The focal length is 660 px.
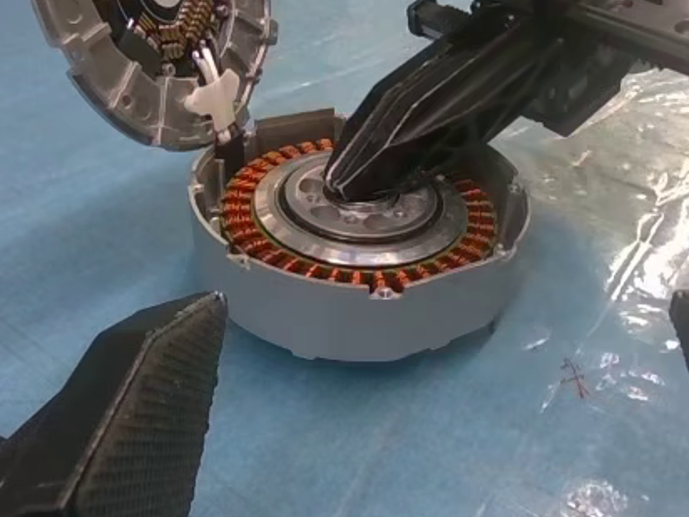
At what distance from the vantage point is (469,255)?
6.98 inches

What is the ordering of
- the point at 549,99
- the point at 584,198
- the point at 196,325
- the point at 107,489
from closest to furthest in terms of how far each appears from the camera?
the point at 107,489, the point at 196,325, the point at 549,99, the point at 584,198

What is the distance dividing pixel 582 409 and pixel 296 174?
0.347 feet

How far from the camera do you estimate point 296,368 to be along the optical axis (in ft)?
0.61

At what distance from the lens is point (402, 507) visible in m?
0.15

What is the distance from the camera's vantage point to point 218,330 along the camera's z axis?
101 millimetres

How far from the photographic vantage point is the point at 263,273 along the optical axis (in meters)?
0.16

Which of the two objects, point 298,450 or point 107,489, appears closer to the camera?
point 107,489

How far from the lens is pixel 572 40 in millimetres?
180

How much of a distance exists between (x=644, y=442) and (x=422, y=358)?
0.207 feet

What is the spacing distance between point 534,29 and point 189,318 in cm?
13.7

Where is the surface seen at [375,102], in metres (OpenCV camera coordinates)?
(0.009, -0.045, 0.192)

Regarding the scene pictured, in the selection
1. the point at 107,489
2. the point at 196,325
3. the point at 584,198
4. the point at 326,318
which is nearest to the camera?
the point at 107,489

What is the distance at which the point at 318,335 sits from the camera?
16.6 centimetres

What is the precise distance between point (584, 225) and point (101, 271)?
0.17m

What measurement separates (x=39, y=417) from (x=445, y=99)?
14.2cm

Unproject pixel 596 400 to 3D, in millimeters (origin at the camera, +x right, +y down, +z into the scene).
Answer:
(70, 40, 180)

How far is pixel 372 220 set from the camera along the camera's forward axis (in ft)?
0.60

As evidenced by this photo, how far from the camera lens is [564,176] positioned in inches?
10.85

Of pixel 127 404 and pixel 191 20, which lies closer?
pixel 127 404

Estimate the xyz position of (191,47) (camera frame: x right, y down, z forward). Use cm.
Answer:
(-4.5, -6.2, 19.5)

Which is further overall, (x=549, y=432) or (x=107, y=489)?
(x=549, y=432)

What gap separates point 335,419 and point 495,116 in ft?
0.32
